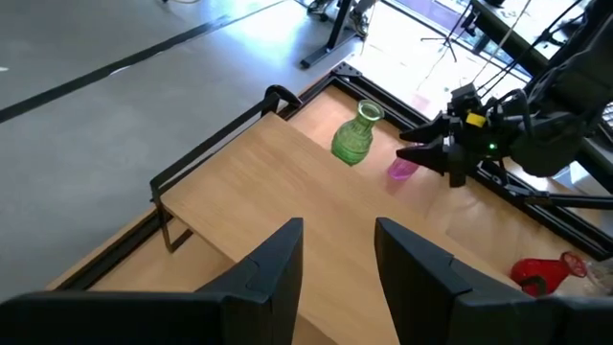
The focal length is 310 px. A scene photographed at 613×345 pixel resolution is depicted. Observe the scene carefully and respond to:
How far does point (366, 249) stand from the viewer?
0.36 meters

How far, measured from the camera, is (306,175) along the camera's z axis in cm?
39.4

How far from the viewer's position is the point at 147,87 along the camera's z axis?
1.69 meters

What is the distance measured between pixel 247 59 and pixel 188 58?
14.76 inches

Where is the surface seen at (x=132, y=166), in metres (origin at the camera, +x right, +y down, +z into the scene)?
(-0.806, -0.043, 1.408)

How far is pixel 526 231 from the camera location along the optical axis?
654 mm

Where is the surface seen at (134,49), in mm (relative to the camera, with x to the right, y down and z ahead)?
(-1041, -753, 1832)

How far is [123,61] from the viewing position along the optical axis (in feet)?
5.76

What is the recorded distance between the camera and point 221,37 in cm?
212.4

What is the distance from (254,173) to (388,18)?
3048mm

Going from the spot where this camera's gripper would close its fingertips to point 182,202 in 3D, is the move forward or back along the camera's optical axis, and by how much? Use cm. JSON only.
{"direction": "forward", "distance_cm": 21.9}

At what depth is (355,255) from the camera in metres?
0.35

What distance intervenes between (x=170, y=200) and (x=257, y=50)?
2.04 metres

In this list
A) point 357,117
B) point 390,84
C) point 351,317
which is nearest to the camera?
point 351,317

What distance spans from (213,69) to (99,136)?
0.77 m

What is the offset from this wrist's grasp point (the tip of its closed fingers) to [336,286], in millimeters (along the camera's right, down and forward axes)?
(19, 96, 213)

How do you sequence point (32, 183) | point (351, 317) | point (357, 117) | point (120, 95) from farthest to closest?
point (120, 95) → point (32, 183) → point (357, 117) → point (351, 317)

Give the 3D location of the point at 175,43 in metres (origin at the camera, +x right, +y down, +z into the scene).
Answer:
(-0.849, -0.841, 1.960)

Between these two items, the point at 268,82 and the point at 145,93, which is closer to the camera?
the point at 145,93

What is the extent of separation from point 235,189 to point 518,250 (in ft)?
1.92

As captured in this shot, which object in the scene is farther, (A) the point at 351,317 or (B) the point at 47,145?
(B) the point at 47,145

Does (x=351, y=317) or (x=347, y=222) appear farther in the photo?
(x=347, y=222)

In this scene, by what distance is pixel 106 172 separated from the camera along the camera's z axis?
136.0 centimetres

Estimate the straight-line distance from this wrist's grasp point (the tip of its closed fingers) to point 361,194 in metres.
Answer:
0.30

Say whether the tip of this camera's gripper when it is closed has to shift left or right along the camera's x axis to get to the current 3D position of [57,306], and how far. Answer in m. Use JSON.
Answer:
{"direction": "left", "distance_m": 0.039}

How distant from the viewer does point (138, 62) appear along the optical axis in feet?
5.84

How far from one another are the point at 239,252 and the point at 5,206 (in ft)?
4.59
